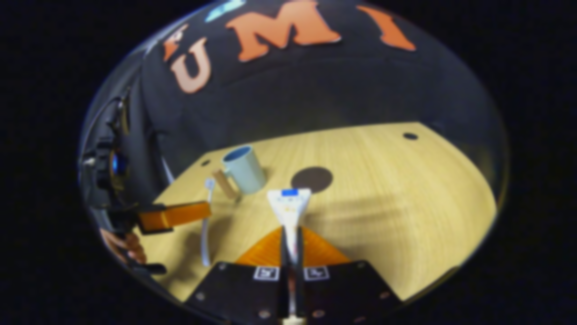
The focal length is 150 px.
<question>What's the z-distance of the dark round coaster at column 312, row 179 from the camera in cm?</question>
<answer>Somewhere near 29.5 centimetres.</answer>
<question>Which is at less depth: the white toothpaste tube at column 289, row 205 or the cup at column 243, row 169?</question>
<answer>The white toothpaste tube is in front.</answer>
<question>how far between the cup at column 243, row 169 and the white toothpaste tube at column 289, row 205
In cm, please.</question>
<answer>About 16.1 centimetres.</answer>
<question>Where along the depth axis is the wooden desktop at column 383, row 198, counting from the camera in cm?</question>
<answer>20.2 centimetres from the camera.</answer>
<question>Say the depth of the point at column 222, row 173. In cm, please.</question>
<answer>That's 25.0 centimetres.</answer>
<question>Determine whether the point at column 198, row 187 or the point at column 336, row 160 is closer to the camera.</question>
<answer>The nearer one is the point at column 336, row 160.</answer>
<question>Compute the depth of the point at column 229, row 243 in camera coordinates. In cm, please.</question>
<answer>It's roughly 20.2 centimetres from the lens.</answer>
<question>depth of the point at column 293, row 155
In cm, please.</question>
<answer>Around 40.0 centimetres.</answer>
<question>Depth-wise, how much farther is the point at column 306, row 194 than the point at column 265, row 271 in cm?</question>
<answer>The gap is 9.0 centimetres.</answer>
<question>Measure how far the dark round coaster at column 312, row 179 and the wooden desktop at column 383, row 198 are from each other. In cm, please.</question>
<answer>It's about 15.0 centimetres.</answer>
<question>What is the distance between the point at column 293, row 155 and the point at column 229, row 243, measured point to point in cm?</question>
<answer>Roughly 29.5 centimetres in a straight line.</answer>
